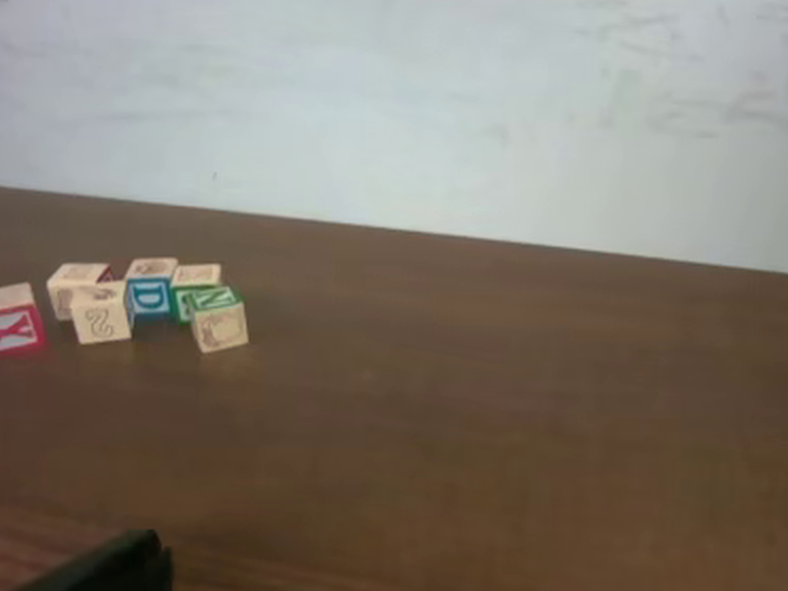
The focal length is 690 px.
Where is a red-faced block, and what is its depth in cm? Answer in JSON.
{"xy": [7, 309], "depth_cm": 42.1}
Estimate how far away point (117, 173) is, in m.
0.654
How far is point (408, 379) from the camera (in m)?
0.434
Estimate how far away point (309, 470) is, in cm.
35.6
